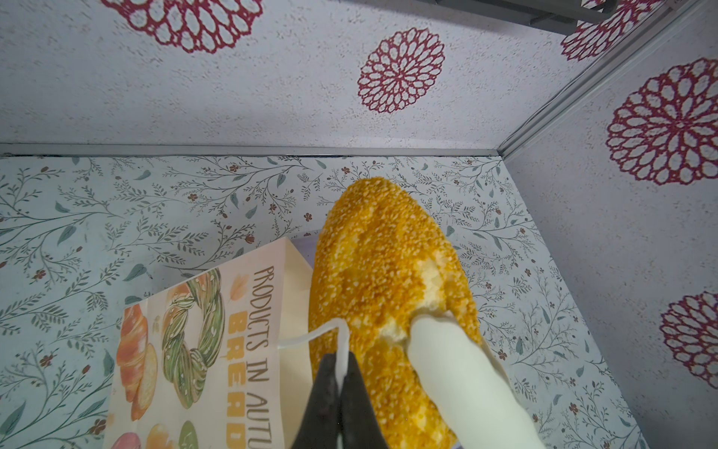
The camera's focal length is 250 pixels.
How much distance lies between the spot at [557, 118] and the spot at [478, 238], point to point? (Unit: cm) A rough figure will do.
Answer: 38 cm
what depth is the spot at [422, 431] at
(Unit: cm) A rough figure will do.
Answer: 11 cm
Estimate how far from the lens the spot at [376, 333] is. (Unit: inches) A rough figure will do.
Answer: 5 in
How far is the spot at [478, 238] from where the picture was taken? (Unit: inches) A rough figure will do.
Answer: 23 in
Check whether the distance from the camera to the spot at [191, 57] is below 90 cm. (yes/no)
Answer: yes
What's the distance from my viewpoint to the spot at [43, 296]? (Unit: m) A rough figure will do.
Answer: 0.35 m
